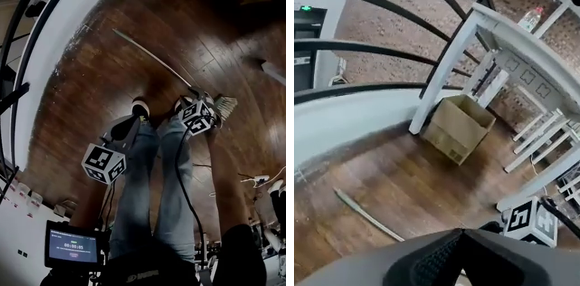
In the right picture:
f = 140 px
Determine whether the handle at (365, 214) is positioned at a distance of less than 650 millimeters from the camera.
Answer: Yes.
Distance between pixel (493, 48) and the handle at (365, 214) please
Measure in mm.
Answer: 1137 millimeters.
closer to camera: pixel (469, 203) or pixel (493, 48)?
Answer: Pixel (469, 203).
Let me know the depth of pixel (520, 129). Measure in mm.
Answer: 2160 millimeters.
